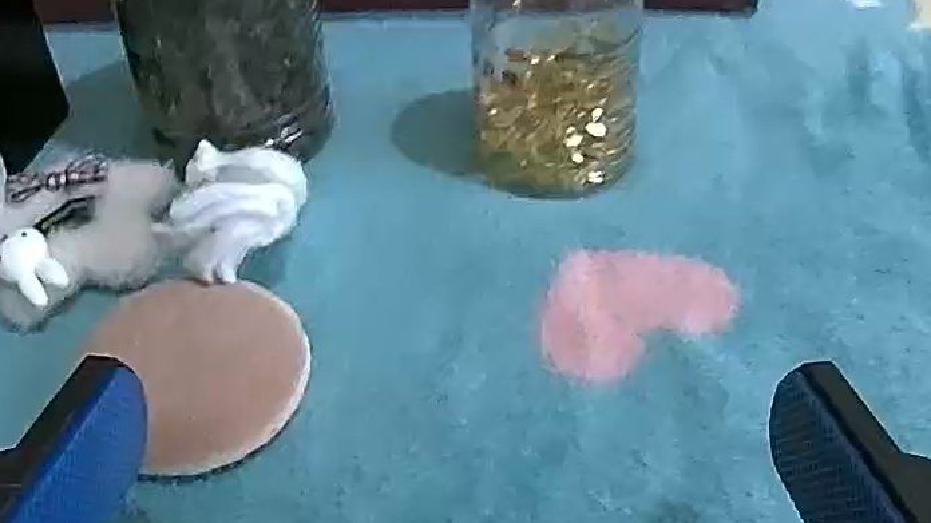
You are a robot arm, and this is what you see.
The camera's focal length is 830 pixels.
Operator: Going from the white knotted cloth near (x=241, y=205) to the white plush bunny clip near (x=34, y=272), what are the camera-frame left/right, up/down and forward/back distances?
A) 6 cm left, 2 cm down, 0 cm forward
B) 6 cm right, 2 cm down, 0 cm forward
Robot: A
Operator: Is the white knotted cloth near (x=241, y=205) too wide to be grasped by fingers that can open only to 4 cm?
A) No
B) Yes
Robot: A
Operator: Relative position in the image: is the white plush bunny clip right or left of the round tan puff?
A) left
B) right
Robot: A
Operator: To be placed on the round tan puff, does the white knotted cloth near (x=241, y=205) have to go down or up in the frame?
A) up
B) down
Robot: B
